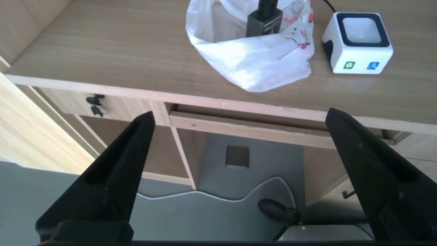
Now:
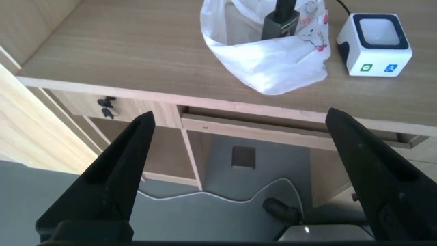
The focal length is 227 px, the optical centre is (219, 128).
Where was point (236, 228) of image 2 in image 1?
[229, 227]
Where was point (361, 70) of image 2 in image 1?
[344, 67]
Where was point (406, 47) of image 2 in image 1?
[387, 45]
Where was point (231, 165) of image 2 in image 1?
[225, 164]
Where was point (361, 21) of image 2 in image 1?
[344, 20]
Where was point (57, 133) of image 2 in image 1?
[49, 132]
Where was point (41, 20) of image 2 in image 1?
[31, 19]
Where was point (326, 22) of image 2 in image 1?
[310, 21]
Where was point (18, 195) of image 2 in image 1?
[12, 195]
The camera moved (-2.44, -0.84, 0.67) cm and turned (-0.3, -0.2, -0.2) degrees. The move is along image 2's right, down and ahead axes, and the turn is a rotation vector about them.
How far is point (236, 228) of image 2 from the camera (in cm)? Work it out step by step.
Same point in image 1: (229, 227)
Lens distortion: small
Corrected for the turn = (229, 227) rotated by (0.3, 0.2, 0.2) degrees = (229, 226)
Parallax in x = 229 − 236 = -7 px, too small to triangulate
Estimated depth ≈ 92.9 cm
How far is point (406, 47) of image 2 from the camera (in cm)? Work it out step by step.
Same point in image 1: (387, 45)
Lens distortion: small
Corrected for the turn = (387, 45) rotated by (0.3, 0.2, 0.2) degrees = (389, 44)
Parallax in x = 389 − 406 = -17 px
Pixels from centre = 389 − 219 = 170 px
Depth = (focal length × move right − pixels from centre × move ahead) / parallax = (227 × (-2.44) − 170 × 0.67) / (-17) = (-553.88 − 113.9) / (-17) = -667.78 / (-17) = 39.3 cm
